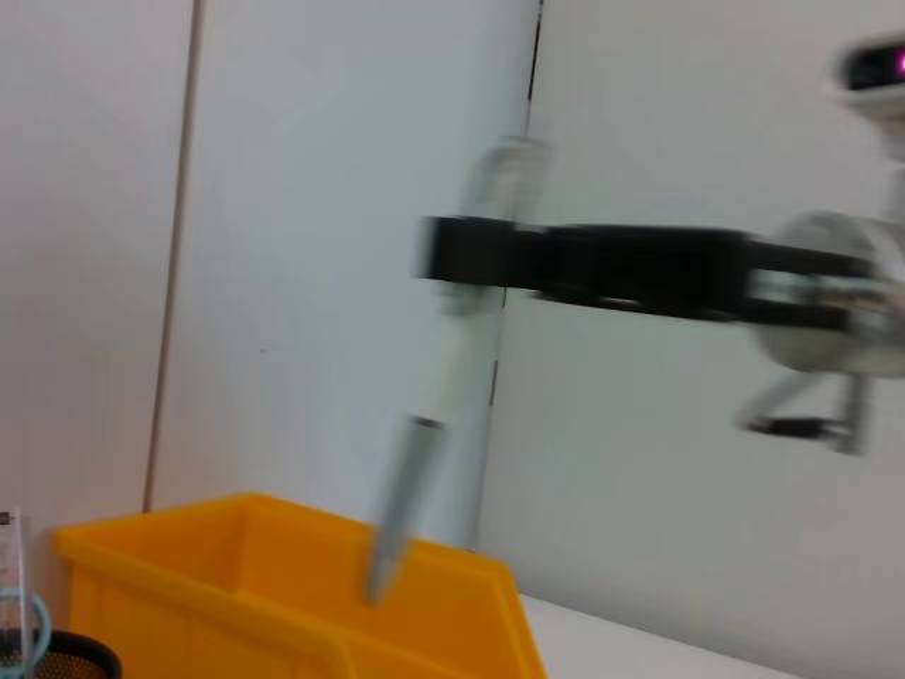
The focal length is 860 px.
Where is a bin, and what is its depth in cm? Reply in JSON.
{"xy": [184, 621], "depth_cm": 38.4}
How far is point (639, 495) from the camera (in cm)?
75.8
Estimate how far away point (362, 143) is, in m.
0.605
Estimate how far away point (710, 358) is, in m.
0.731
